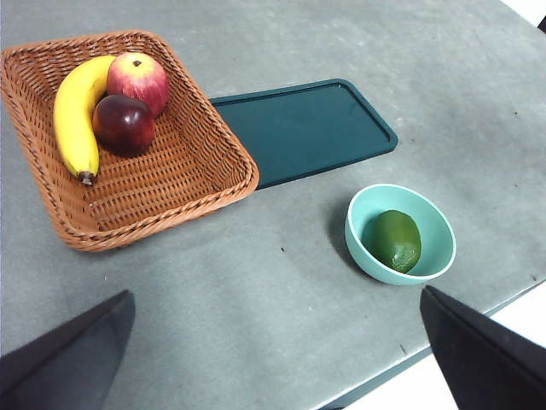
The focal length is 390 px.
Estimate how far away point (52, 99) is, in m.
0.465
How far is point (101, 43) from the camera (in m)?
0.472
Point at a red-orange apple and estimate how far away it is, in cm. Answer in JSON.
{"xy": [137, 79], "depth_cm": 43.0}
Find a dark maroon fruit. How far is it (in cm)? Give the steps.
Position in the image: (124, 124)
Opposite edges: (114, 152), (132, 98)
Apparent size = √((132 - 114)² + (152 - 98)²) = 57 px
Physical size ≈ 6.3 cm
Depth = focal length × physical size / apparent size = 390 × 6.3 / 57 = 43.1 cm
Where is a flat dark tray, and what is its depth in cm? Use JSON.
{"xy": [303, 128], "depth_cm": 55.1}
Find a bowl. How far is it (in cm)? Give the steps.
Position in the image: (437, 260)
Opposite edges: (345, 219), (454, 255)
Apparent size = √((454 - 345)² + (255 - 219)²) = 115 px
Physical size ≈ 12.0 cm
Depth = focal length × physical size / apparent size = 390 × 12.0 / 115 = 40.7 cm
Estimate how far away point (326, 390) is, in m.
0.352
